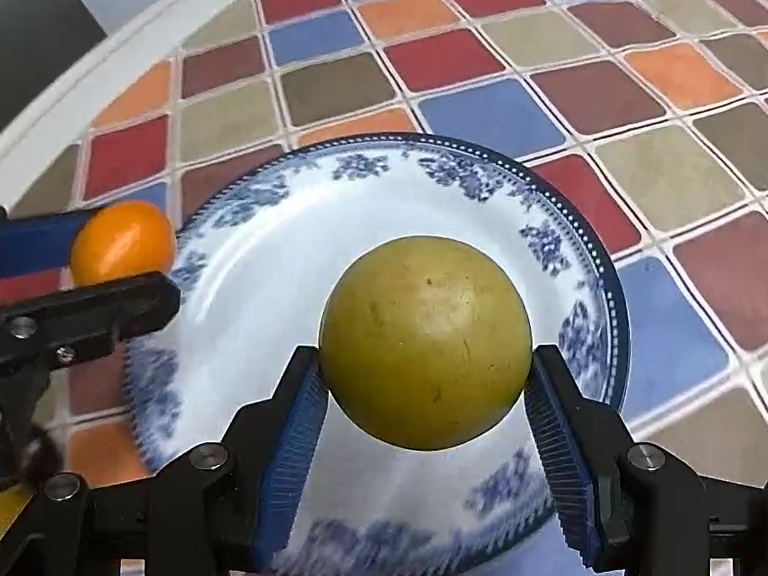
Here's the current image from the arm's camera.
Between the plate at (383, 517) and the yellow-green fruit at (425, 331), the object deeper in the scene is the plate.
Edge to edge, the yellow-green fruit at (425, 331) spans 4.6 centimetres.
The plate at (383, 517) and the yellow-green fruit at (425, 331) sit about 10.5 centimetres from each other.
